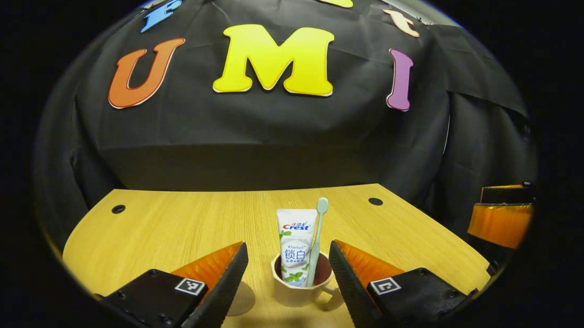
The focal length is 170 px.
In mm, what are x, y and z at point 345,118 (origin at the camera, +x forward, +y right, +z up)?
(513, 170, 167)

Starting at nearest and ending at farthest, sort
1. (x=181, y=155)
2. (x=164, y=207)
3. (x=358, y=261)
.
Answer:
(x=358, y=261) < (x=164, y=207) < (x=181, y=155)

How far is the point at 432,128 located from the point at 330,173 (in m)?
0.596

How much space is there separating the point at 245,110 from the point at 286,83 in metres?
0.147

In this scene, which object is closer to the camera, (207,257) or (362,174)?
(207,257)

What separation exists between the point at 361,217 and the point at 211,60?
0.676 metres

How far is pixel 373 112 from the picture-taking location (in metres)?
0.522

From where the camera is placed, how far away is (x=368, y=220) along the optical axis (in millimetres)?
399

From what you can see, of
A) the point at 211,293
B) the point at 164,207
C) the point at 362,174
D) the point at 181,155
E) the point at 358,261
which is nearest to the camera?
the point at 211,293

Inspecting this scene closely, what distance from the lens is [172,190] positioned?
0.486m

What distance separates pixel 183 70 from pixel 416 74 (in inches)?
34.43

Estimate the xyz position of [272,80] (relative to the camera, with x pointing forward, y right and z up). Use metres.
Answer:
(0.436, -0.055, 0.277)

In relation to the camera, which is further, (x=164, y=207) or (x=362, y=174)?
(x=362, y=174)

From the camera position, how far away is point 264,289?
0.199 metres

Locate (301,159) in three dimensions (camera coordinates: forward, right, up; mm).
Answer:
(546, 29, 18)

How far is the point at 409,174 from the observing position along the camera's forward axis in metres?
0.675

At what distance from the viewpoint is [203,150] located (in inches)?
18.26

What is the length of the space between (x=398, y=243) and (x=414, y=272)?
33.5cm

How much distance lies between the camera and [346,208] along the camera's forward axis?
18.14 inches

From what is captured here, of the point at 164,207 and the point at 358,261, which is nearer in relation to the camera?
the point at 358,261

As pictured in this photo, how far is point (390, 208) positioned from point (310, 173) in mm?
303

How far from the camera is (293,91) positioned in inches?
17.93

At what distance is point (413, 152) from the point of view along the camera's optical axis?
24.91 inches
